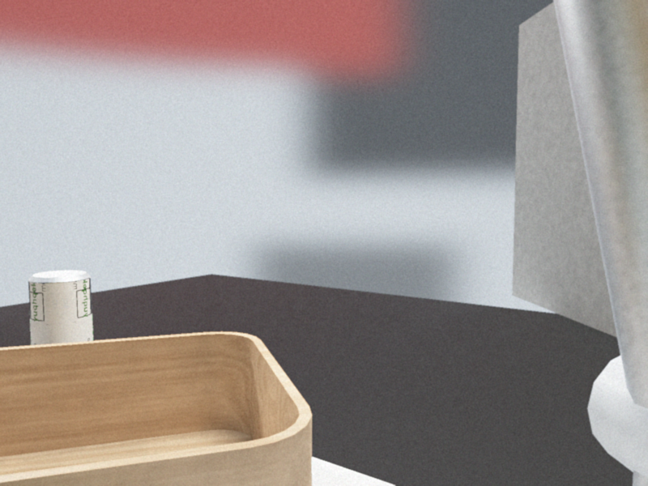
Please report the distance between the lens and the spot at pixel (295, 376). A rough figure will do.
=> Approximately 112 inches.
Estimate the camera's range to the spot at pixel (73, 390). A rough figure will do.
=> 17 inches or so.
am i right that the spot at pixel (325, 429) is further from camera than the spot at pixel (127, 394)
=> Yes
